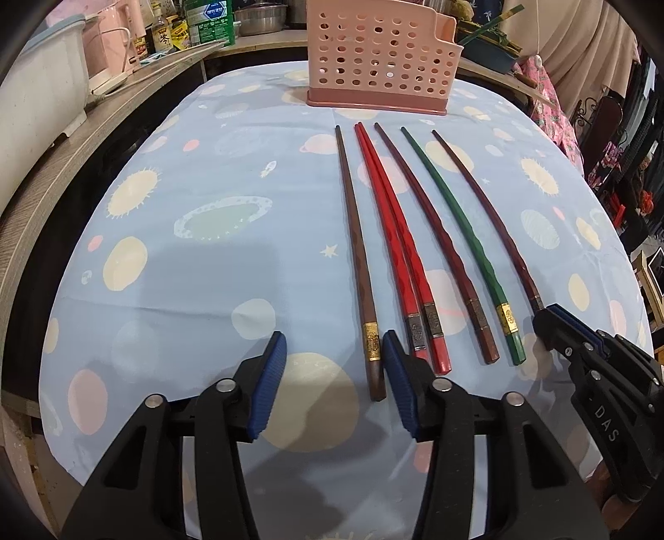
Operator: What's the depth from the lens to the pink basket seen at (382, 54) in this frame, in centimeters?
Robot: Maybe 20.1 cm.
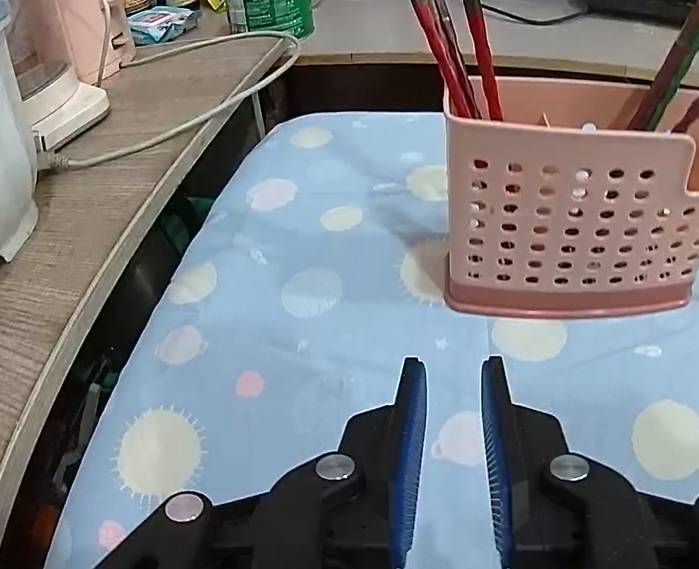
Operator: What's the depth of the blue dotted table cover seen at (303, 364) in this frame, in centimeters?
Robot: Maybe 32.7 cm.
